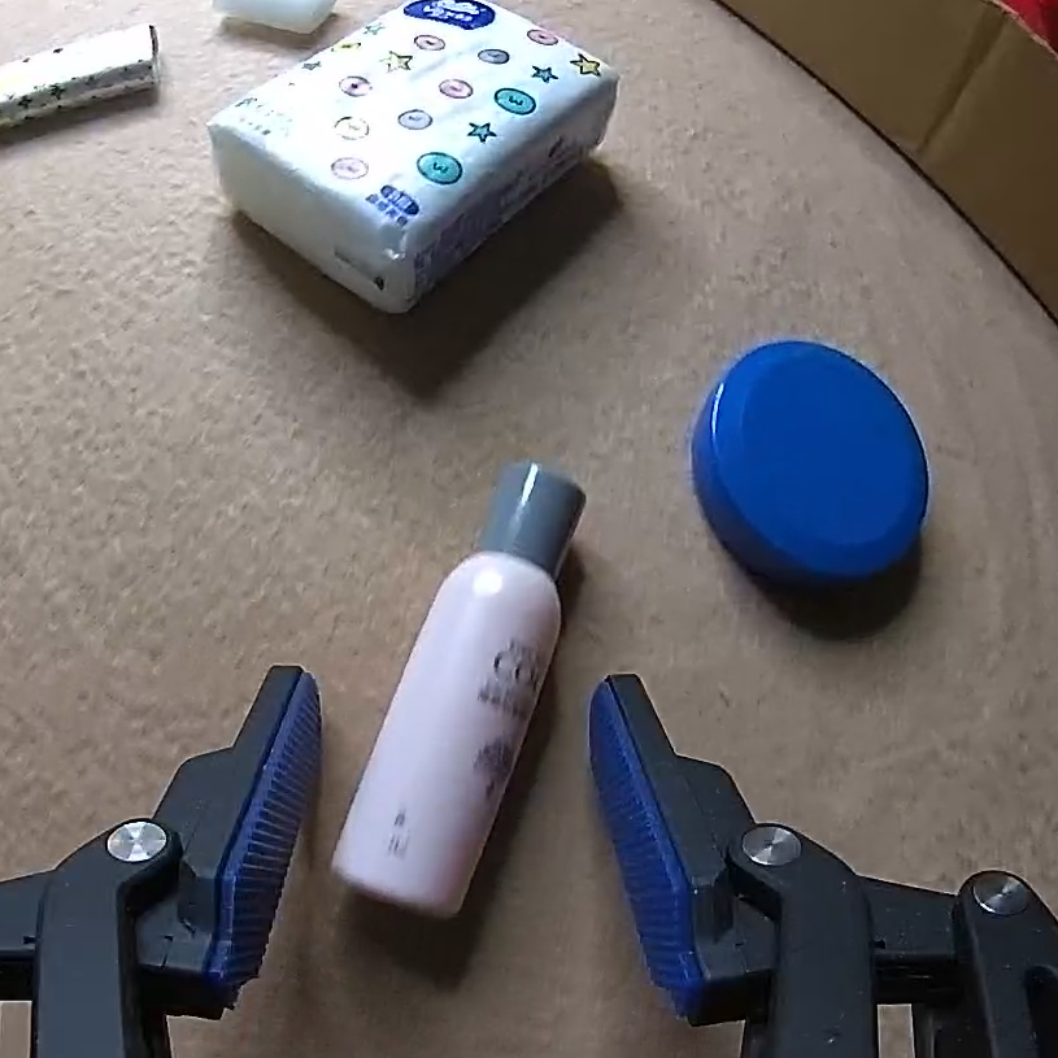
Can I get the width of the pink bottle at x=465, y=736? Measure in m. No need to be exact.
0.02 meters
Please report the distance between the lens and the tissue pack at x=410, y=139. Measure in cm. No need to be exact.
14 centimeters
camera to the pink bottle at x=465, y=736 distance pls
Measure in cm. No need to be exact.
11 centimeters
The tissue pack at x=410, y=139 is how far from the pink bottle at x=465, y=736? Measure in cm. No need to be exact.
10 centimeters
